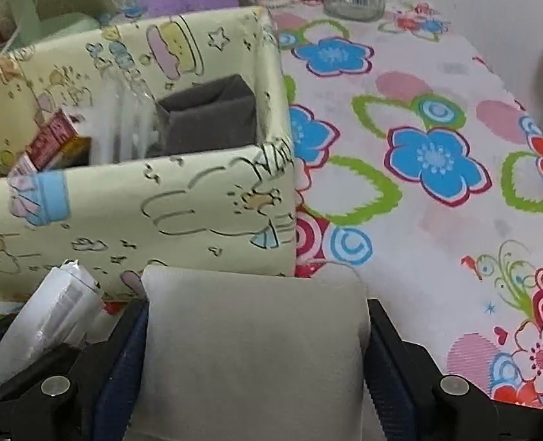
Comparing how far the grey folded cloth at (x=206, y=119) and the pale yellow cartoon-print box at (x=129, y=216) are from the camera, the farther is the grey folded cloth.
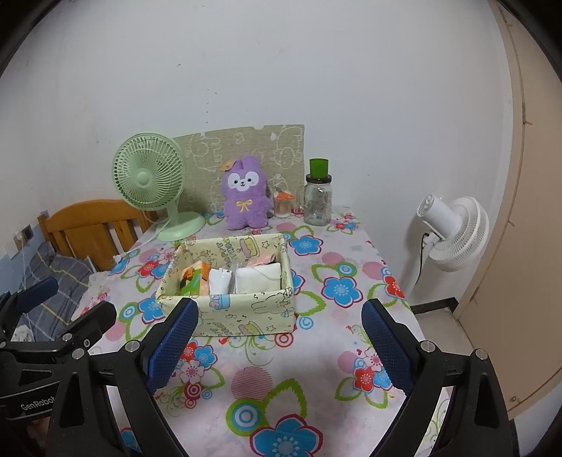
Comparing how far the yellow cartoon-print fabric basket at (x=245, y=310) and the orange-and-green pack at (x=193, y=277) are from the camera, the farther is the orange-and-green pack.
